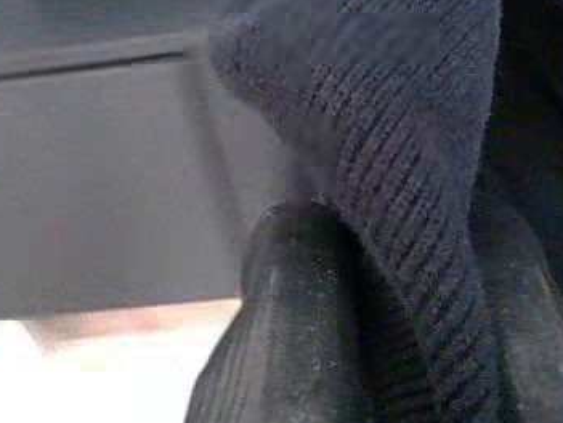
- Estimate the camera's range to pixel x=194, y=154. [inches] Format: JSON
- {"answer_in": 23.1}
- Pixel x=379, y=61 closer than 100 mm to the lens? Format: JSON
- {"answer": true}
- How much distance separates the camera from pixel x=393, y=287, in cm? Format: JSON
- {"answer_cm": 6.2}
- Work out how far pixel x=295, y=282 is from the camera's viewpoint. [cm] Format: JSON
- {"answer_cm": 6.4}
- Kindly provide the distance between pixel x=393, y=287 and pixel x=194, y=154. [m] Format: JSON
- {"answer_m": 0.534}
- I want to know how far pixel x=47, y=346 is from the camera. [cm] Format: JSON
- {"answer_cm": 97.1}
